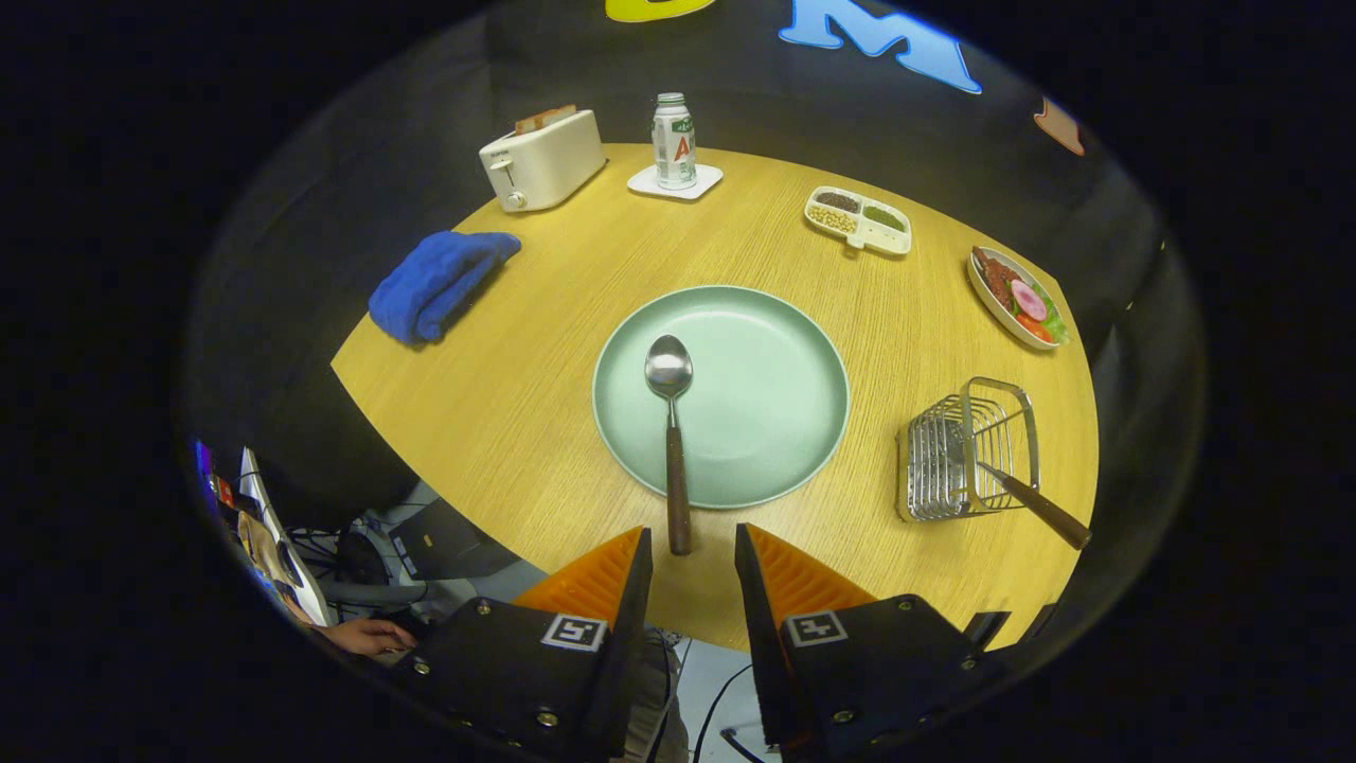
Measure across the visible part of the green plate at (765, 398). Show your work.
True size: about 20.6 cm
Opposite edges: (592, 397), (849, 397)
Apparent size = 849 - 592 = 257 px
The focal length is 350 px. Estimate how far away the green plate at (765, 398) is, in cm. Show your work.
Depth = focal length * true size / apparent size = 350 * 20.6 / 257 = 28.1 cm
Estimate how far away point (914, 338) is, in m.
0.310
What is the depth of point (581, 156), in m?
0.433
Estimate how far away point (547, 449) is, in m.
0.275
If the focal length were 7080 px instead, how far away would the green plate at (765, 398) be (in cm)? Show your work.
Depth = focal length * true size / apparent size = 7080 * 20.6 / 257 = 567.5 cm
